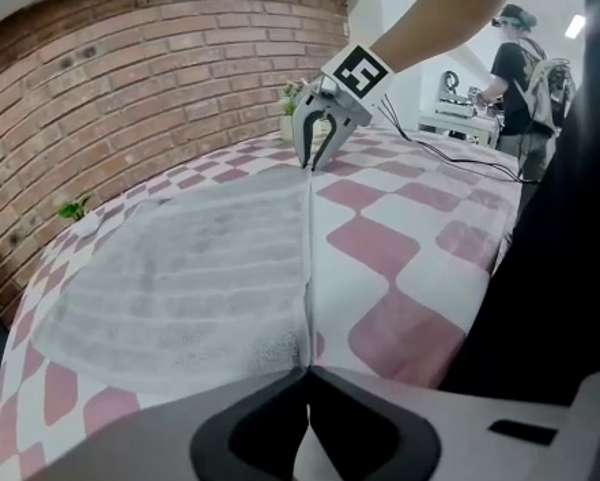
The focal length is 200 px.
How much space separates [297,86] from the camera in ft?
1.812

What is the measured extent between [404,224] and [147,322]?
28.2 cm

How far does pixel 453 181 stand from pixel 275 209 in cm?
29.8

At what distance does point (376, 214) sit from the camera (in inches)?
9.42

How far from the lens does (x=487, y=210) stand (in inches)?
8.84

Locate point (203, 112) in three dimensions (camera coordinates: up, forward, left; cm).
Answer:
(43.7, 61.3, 32.3)

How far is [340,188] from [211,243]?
0.198m

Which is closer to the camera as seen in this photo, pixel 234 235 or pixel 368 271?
pixel 368 271

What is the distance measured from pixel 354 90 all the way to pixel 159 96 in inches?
24.09

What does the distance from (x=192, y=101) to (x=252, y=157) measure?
0.333 meters

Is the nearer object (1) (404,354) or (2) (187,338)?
(1) (404,354)

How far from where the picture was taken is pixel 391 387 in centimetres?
7.0

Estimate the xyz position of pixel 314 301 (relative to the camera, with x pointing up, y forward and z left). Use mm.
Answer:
(-48, 154, -12)

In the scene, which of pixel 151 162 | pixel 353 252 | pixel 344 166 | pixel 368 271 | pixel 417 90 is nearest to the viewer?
pixel 368 271

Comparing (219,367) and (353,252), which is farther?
(353,252)

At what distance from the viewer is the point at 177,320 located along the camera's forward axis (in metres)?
0.152

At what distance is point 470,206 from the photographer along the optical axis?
0.771ft

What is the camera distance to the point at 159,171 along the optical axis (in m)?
0.597

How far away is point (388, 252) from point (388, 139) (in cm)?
49.2

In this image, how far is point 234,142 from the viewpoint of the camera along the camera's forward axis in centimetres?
72.9

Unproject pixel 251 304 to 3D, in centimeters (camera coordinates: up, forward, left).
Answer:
(-5.1, 15.7, 4.0)

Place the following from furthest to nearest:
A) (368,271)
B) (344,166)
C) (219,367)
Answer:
(344,166)
(368,271)
(219,367)

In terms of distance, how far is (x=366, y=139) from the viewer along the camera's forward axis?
0.550 m
